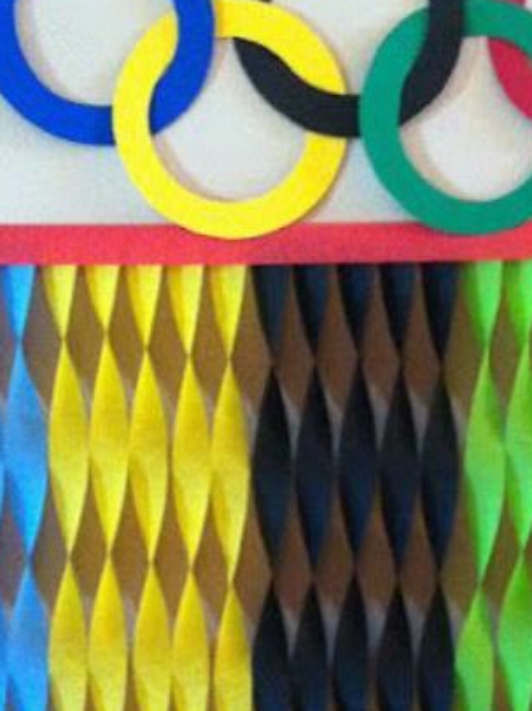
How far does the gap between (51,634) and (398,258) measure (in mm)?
502

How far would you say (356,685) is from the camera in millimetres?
1361

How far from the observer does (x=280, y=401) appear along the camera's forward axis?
1.36m

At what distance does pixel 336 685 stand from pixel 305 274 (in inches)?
16.0

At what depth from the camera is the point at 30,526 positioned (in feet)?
4.47

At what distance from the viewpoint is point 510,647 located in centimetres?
137

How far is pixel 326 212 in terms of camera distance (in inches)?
54.1

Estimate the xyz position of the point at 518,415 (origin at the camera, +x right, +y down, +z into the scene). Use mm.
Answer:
(249, 59, 1365)

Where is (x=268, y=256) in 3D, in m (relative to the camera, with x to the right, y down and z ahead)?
(0.00, -0.09, 1.36)

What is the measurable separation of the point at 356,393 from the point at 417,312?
0.32 ft

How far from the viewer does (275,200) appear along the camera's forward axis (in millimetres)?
1354

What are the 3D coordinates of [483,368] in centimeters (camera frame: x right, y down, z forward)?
(21, 1, 137)

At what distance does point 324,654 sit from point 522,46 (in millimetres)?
618

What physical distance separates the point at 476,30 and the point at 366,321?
294 mm

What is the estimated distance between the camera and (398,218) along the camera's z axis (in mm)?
1373

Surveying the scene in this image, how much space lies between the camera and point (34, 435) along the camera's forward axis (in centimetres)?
137

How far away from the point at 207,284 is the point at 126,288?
8 centimetres

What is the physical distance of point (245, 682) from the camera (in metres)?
1.37
